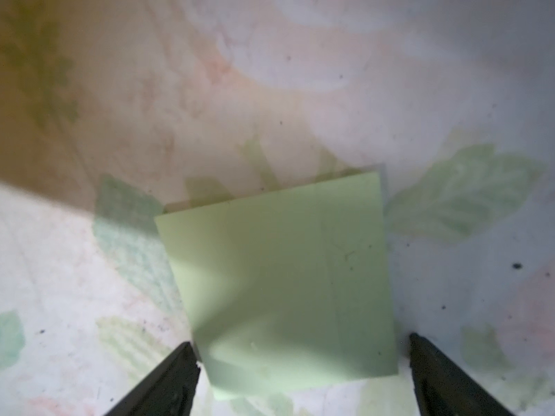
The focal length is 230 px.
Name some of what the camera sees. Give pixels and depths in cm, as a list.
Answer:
- pale green sticky note (285, 281): 8.8 cm

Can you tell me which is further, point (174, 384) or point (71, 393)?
point (71, 393)

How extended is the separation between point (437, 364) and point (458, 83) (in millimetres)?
84

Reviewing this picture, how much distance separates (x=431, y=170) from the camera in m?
0.075

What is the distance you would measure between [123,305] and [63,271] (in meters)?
0.026

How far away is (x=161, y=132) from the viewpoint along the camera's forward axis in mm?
83

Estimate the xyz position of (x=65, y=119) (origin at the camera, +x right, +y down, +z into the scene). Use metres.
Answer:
(-0.071, -0.028, 0.086)

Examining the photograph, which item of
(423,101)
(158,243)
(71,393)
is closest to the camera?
(423,101)

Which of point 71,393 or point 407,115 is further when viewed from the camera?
point 71,393

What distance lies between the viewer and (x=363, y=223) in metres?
0.081

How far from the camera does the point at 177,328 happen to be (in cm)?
9.9

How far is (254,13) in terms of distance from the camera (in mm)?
72

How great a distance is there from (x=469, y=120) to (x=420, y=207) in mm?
29

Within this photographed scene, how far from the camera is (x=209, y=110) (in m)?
0.080

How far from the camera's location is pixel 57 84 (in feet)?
0.275

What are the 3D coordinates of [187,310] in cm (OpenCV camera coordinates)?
(-3.5, 3.8, 9.4)

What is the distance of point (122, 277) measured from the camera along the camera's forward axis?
9.7 cm
